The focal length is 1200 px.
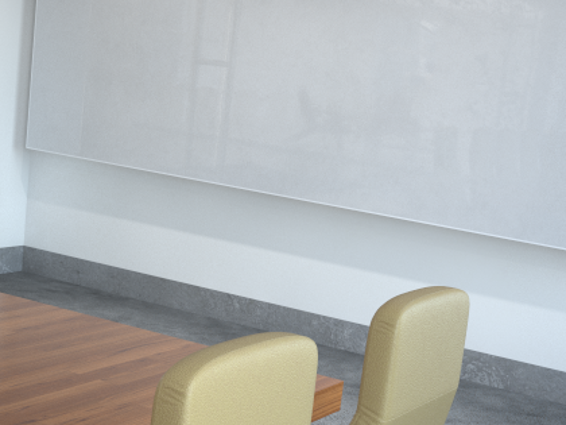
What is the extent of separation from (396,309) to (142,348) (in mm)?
1562

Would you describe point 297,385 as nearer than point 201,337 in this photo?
Yes

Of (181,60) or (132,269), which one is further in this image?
(132,269)

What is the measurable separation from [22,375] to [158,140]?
5.07 meters

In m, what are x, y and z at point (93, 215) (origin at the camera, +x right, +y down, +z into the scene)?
(-1.41, 0.03, 9.05)

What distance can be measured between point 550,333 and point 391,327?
16.5 feet

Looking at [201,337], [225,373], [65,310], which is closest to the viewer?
[225,373]

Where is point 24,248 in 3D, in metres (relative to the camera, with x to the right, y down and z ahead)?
(-1.99, 0.29, 9.39)

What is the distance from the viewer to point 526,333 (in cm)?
740

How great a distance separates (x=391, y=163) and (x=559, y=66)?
4.01 ft

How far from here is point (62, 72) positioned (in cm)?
883

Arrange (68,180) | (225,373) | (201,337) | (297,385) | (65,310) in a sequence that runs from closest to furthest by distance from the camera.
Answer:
(225,373) < (297,385) < (65,310) < (201,337) < (68,180)

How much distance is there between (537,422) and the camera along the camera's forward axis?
6.80 meters

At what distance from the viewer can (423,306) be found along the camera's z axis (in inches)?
104

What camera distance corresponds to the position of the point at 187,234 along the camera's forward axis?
8.64 meters

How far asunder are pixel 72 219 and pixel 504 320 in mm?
3488

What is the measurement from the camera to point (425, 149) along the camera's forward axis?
24.4ft

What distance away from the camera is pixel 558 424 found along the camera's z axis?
6820 mm

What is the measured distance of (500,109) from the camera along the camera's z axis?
283 inches

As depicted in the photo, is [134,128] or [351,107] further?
[134,128]

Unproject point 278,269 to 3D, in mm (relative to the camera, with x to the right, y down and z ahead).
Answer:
(-31, 392, 8272)

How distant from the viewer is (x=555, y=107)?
7.02m

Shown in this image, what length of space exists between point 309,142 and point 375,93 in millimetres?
564
